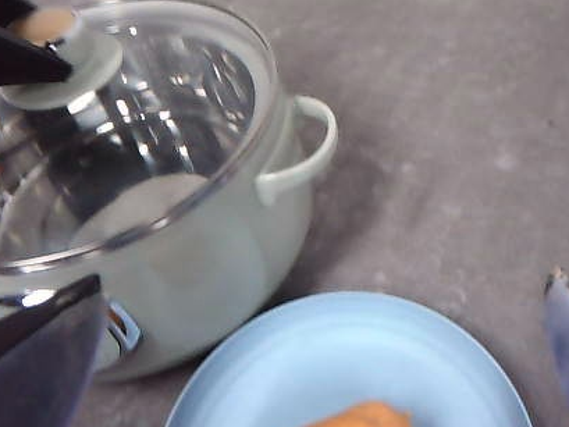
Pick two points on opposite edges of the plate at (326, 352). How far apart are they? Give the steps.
Real span ≈ 18.9 cm
Edge pixels: (180, 399), (519, 399)
Span in pixels = 519 - 180 = 339 px
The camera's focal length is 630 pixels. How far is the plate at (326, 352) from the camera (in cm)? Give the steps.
Distance = focal length * real span / span in pixels = 630 * 18.9 / 339 = 35.1 cm
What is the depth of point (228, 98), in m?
0.443
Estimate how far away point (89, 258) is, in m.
0.301
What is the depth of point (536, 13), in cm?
60.9
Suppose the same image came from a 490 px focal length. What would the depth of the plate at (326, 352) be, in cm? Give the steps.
Distance = focal length * real span / span in pixels = 490 * 18.9 / 339 = 27.3 cm
